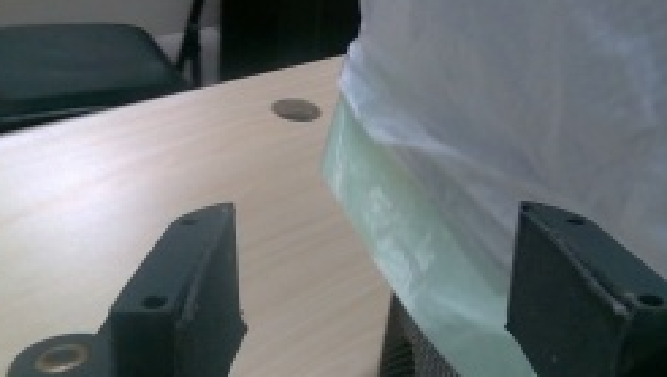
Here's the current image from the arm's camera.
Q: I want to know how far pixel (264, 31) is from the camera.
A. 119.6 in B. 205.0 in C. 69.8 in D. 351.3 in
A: C
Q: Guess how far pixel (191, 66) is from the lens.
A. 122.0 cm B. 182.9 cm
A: A
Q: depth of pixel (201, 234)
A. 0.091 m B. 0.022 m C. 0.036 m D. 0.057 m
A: A
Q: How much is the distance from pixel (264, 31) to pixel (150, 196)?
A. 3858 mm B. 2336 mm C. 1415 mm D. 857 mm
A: C
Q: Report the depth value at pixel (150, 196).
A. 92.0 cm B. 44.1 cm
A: B
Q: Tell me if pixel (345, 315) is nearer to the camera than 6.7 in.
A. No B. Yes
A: A
